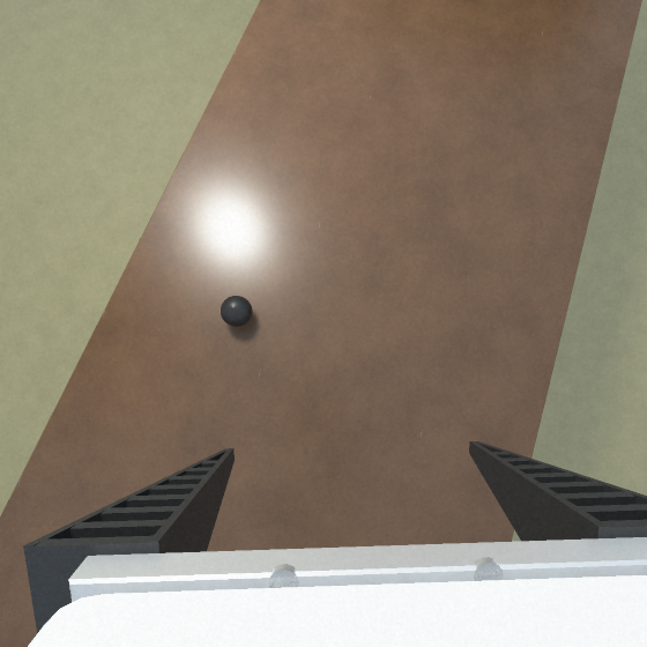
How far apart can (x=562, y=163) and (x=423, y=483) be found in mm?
448

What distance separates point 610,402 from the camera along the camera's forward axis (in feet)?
4.060

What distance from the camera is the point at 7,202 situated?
1302mm

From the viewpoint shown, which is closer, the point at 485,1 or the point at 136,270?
the point at 136,270

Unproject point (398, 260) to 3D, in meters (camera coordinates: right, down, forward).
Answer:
(0.092, -0.078, 0.447)

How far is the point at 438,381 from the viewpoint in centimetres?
42.1

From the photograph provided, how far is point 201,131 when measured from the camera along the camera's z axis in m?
0.472

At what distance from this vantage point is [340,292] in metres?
0.437

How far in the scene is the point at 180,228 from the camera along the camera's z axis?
0.446 metres

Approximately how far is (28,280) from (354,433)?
4.522ft

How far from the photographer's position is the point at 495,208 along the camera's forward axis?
465 millimetres

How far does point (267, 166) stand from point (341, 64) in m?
0.186

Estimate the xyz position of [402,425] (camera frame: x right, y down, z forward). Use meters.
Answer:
(0.090, 0.116, 0.410)

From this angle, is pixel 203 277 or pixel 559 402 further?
pixel 559 402

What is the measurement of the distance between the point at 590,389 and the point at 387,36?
1274mm

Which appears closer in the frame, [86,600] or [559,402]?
[86,600]

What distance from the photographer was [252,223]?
450mm
